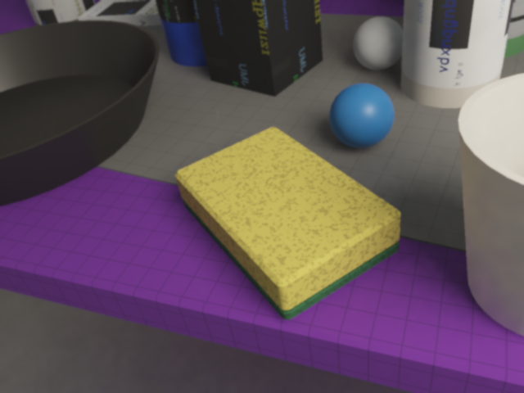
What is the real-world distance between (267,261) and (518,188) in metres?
0.104

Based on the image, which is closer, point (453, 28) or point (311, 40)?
point (453, 28)

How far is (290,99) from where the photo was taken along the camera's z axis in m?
0.378

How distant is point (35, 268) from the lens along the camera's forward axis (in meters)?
0.273

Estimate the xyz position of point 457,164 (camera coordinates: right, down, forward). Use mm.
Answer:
(115, -19, 289)

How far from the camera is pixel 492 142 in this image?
20.6 centimetres

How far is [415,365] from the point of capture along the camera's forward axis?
203mm

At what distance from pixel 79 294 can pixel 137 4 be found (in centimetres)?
41.9

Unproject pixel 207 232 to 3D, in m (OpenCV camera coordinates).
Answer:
(-0.030, 0.020, 0.272)

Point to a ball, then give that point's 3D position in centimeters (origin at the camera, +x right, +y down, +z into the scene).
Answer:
(361,115), at (5.8, -4.7, 28.8)

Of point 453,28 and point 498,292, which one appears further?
point 453,28

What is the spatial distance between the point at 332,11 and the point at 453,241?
345 millimetres

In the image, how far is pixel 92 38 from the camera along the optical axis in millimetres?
451

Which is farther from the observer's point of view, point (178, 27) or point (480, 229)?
point (178, 27)

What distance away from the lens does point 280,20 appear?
0.359 meters

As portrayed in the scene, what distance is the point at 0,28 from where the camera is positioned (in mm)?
628

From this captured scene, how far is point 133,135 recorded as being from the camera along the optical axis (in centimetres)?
36.8

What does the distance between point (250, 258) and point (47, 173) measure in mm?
162
